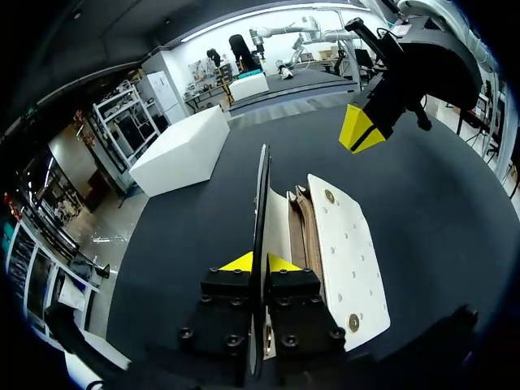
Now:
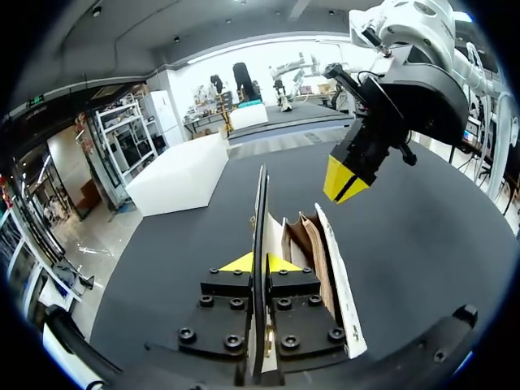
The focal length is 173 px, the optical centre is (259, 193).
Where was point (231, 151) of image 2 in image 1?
[232, 122]
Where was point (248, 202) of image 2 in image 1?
[252, 172]
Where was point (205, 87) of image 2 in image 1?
[202, 62]
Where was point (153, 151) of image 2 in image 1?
[156, 132]
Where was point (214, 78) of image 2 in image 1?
[210, 52]
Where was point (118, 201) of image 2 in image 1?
[126, 186]
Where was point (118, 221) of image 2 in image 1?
[128, 205]
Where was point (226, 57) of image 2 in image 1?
[221, 31]
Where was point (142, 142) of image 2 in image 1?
[144, 125]
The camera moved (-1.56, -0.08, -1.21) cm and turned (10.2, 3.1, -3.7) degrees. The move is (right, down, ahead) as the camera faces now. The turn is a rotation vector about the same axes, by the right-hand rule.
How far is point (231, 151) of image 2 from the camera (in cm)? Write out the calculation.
Match in image 1: (232, 122)
Lens distortion: too large to triangulate
Depth by eye ≈ 96.2 cm
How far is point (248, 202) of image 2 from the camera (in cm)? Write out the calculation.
Match in image 1: (252, 172)
Lens distortion: small
Without the rotation = (252, 172) rotated by (-10.2, -3.1, 3.7) degrees = (243, 202)
Disparity in x = 243 - 248 = -5 px, too small to triangulate
Depth by eye ≈ 50.9 cm
